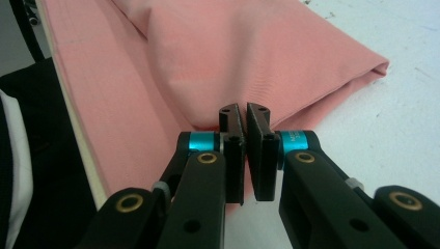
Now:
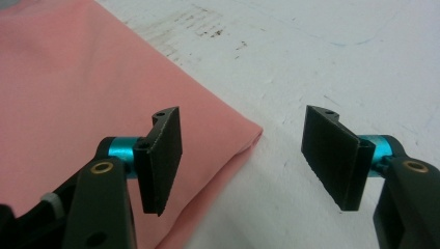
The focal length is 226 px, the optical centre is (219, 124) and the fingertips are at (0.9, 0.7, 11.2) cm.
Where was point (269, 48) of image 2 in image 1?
[357, 21]
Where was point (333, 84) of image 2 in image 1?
[425, 60]
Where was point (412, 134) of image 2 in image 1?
out of view
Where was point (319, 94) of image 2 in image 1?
[409, 66]
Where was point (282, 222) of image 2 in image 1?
[377, 158]
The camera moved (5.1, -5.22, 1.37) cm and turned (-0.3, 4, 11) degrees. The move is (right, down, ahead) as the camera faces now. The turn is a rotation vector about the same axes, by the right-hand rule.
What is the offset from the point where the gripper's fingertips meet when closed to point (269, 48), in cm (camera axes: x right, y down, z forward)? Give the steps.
In image 1: (357, 21)
Lens distortion: small
Corrected for the turn = (357, 21) rotated by (0.3, -4, -11) degrees = (315, 1)
Shift in y = 1 - 48 = -47 px
Pixels from centre = 1 - 124 = -123 px
Depth = (focal length × move down - pixels from centre × move ahead) / shift = (226 × (-5.22) - (-123) × 1.37) / (-47) = (-1179.72 - (-168.51)) / (-47) = -1011.21 / (-47) = 21.5 cm
Right of the camera = (x - centre x) × depth / focal length = (269 - 219) × 21.5 / 226 = 4.8 cm
Down from the camera = (y - centre y) × depth / focal length = (48 - 124) × 21.5 / 226 = -7.2 cm
Offset = (right, down, depth) - fingertips = (4.8, -7.2, 21.5) - (0.9, 0.7, 11.2) = (3.9, -7.9, 10.3) cm
If I closed now, would that point be between the fingertips? no
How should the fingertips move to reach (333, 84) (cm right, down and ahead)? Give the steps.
In image 1: (425, 60)
Lens distortion: small
Corrected for the turn = (425, 60) rotated by (0.3, -4, -11) degrees = (383, 28)
Shift in y = 28 - 84 = -56 px
Pixels from centre = 28 - 124 = -96 px
Depth = (focal length × move down - pixels from centre × move ahead) / shift = (226 × (-5.22) - (-96) × 1.37) / (-56) = (-1179.72 - (-131.52)) / (-56) = -1048.2 / (-56) = 18.7 cm
Right of the camera = (x - centre x) × depth / focal length = (333 - 219) × 18.7 / 226 = 9.4 cm
Down from the camera = (y - centre y) × depth / focal length = (84 - 124) × 18.7 / 226 = -3.3 cm
Offset = (right, down, depth) - fingertips = (9.4, -3.3, 18.7) - (0.9, 0.7, 11.2) = (8.5, -4.0, 7.5) cm
If I closed now, would that point be between the fingertips? no
